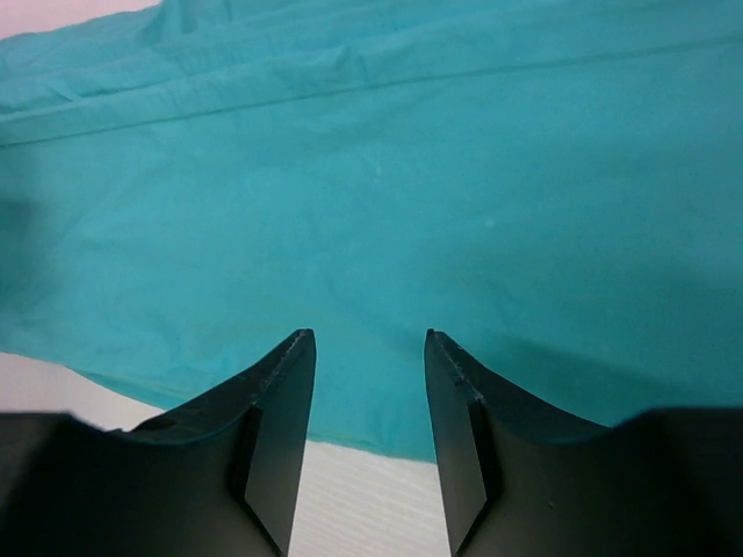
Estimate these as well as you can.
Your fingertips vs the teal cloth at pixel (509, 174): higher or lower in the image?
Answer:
lower
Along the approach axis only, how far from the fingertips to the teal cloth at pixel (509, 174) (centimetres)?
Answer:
8.1
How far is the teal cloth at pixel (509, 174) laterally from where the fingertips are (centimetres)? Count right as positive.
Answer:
6.1
